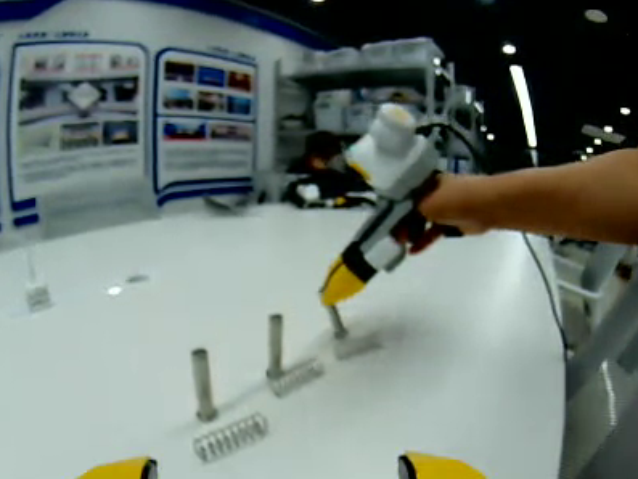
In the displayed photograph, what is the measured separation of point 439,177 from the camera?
0.982ft

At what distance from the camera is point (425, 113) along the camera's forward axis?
8.658 ft

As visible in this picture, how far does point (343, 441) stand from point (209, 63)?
8.939 feet

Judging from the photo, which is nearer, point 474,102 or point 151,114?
point 151,114

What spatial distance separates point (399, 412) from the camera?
0.789 feet

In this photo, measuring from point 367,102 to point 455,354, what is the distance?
297.1 centimetres

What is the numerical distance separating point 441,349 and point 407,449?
16.1 cm

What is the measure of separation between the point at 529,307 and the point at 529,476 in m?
0.383

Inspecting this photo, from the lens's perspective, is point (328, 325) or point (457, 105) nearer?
point (328, 325)

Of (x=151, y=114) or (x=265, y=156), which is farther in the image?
(x=265, y=156)

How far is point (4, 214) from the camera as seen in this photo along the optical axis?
1339 millimetres

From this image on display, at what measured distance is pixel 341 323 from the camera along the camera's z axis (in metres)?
0.346

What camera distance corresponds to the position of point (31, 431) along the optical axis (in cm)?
15.6

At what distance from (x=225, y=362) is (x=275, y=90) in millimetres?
3000

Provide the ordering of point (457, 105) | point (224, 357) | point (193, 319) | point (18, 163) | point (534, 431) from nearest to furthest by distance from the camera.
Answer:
point (534, 431), point (224, 357), point (193, 319), point (18, 163), point (457, 105)

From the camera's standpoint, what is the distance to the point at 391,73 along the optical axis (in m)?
2.409

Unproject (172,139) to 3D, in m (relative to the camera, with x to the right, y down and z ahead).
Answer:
(-1.003, -0.753, 2.204)

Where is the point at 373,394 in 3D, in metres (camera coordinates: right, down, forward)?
(0.049, 0.128, 0.263)

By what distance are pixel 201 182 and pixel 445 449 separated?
8.301 ft

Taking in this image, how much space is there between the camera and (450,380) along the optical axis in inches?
11.36

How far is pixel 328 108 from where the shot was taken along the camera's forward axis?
9.227 feet

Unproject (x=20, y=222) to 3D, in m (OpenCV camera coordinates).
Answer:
(-1.719, -0.196, 1.433)

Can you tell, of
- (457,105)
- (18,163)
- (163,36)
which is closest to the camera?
(18,163)
